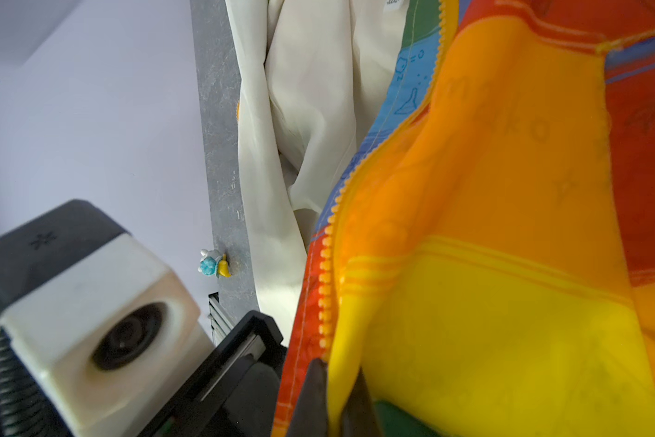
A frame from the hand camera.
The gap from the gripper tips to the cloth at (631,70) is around 12.9 cm.
